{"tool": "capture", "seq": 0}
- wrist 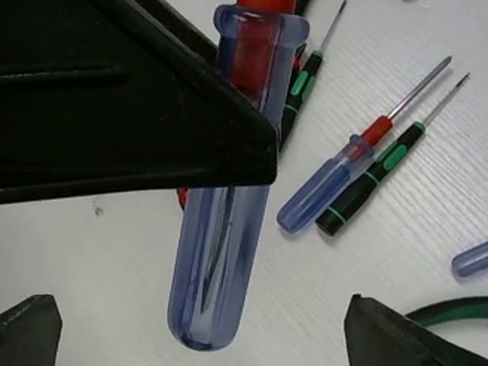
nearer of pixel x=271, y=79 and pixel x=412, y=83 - pixel x=271, y=79
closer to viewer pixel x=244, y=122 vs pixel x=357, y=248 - pixel x=244, y=122
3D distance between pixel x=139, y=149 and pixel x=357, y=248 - 30.3 cm
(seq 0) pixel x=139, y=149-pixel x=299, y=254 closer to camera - pixel x=139, y=149
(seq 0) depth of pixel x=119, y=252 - 45.3 cm
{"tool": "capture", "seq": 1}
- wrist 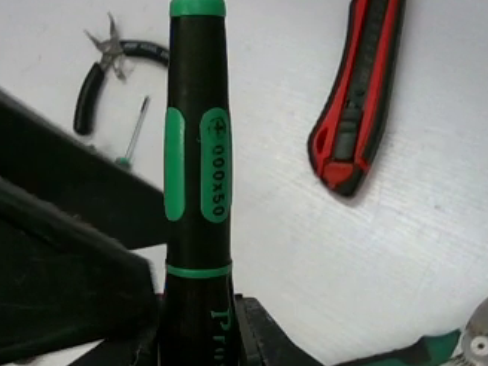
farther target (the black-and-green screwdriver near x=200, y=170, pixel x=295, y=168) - pixel x=295, y=168
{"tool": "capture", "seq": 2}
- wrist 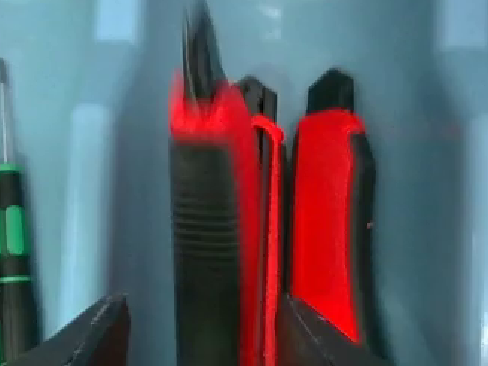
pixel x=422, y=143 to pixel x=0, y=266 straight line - 17.4 cm
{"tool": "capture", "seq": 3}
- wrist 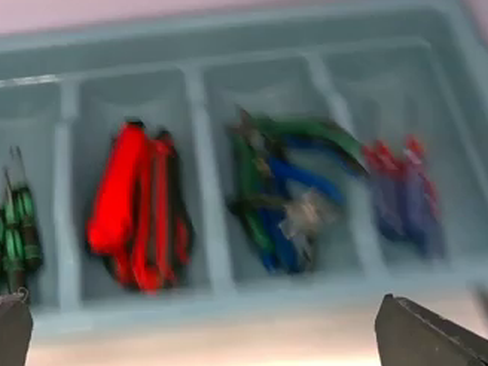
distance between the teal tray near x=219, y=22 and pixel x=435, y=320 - 47.5 cm
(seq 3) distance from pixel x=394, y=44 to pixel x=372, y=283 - 28.6 cm
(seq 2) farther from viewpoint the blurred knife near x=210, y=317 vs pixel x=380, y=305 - pixel x=380, y=305
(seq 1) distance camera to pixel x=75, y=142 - 15.8 cm
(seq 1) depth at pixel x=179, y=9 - 11.0 cm
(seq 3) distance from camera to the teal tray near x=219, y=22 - 55.7 cm
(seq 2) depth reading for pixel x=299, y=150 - 23.6 cm
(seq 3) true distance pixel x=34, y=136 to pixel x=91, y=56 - 10.1 cm
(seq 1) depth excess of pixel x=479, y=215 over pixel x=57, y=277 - 22.4 cm
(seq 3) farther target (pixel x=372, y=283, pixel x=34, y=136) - pixel x=34, y=136
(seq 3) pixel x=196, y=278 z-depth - 49.1 cm
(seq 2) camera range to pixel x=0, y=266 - 23.4 cm
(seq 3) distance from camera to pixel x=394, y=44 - 60.1 cm
